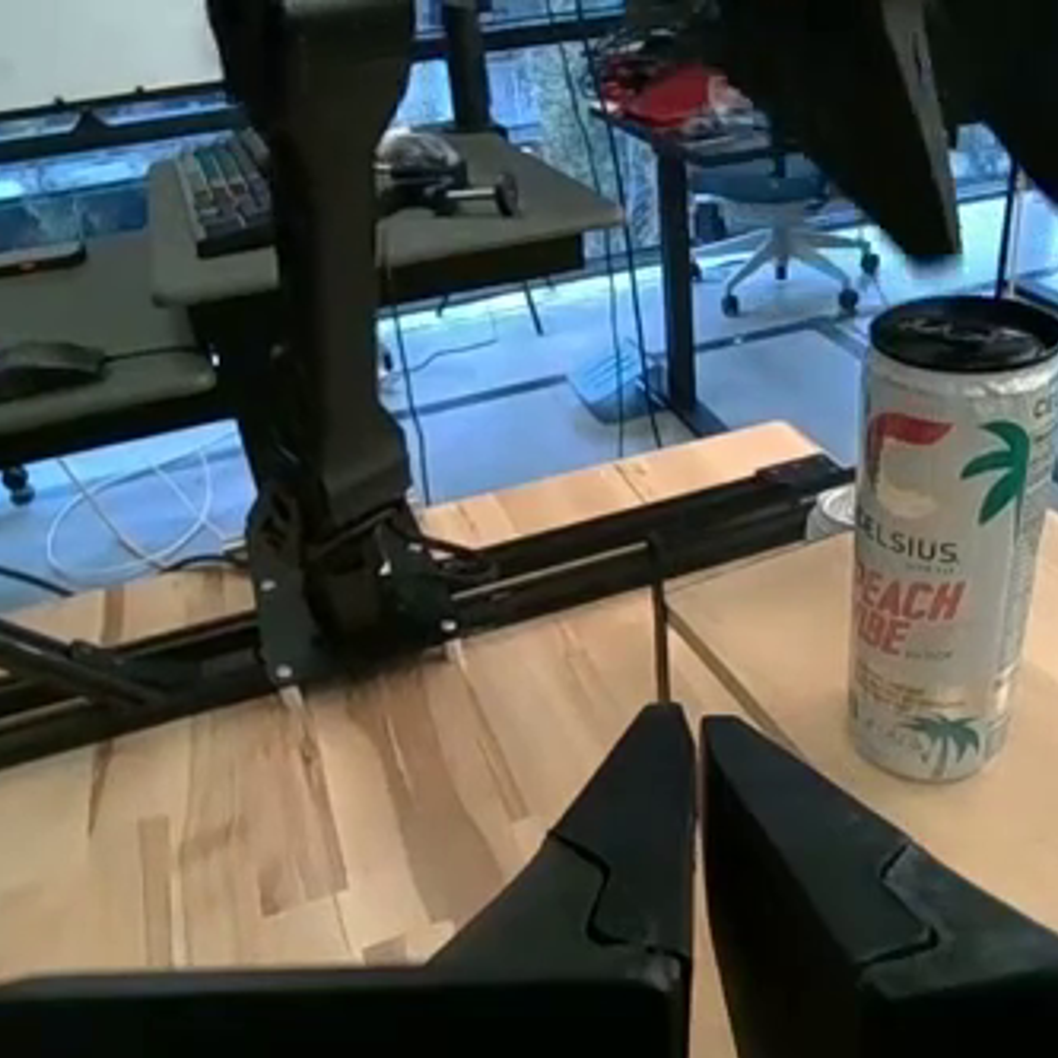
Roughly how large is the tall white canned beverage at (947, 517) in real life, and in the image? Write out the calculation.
Real size: about 16.1 cm
Opposite edges: (916, 775), (974, 299)
Size in pixels = sqrt((974 - 916)^2 + (775 - 299)^2) = 480 px
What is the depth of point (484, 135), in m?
1.37
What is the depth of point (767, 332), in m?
3.27
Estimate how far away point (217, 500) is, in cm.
264.1
